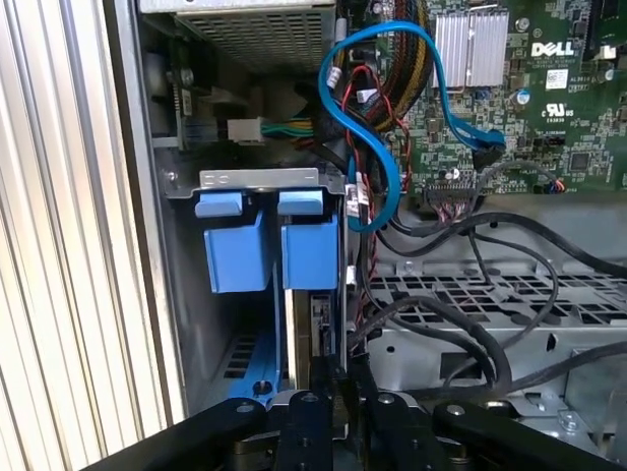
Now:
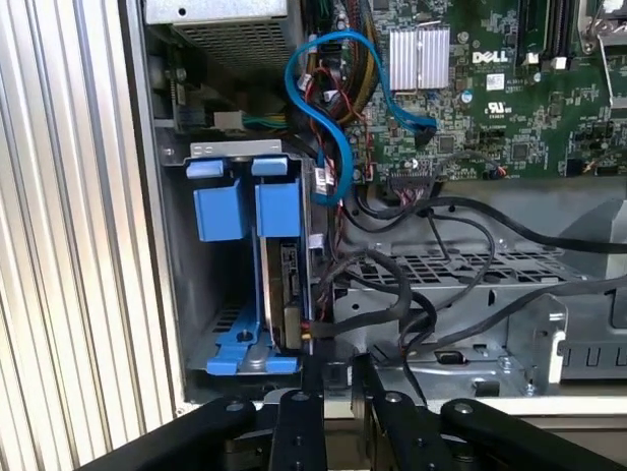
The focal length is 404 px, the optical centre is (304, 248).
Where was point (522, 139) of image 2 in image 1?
[584, 148]
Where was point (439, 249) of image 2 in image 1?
[478, 270]
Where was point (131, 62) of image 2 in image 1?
[120, 66]
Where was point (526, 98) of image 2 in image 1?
[592, 99]
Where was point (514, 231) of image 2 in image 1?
[565, 252]
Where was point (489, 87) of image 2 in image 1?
[549, 86]
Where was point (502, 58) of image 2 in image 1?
[567, 51]
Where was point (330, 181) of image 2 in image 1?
[364, 200]
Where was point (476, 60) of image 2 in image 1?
[535, 53]
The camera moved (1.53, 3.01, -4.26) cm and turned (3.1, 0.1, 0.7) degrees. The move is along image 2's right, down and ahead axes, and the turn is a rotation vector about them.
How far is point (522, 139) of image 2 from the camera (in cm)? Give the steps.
Match in image 1: (584, 148)
Lens distortion: small
With the camera's turn undone = (584, 148) rotated by (-3.1, -0.1, -0.7) degrees = (579, 168)
Disparity in x = 579 - 522 = 57 px
Pixels from centre = 579 - 304 = 275 px
Depth = (focal length * move right - pixels from centre * move ahead) / disparity = (404 * 1.53 - 275 * (-4.26)) / 57 = (618.12 - (-1171.5)) / 57 = 1789.62 / 57 = 31.4 cm
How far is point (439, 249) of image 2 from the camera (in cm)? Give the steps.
Match in image 1: (478, 270)
Lens distortion: small
With the camera's turn undone = (478, 270) rotated by (-3.1, -0.1, -0.7) degrees = (478, 290)
Disparity in y = 290 - 249 = 41 px
Pixels from centre = 290 - 248 = 42 px
Depth = (focal length * move down - pixels from centre * move ahead) / disparity = (404 * 3.01 - 42 * (-4.26)) / 41 = (1216.04 - (-178.92)) / 41 = 1394.96 / 41 = 34.0 cm
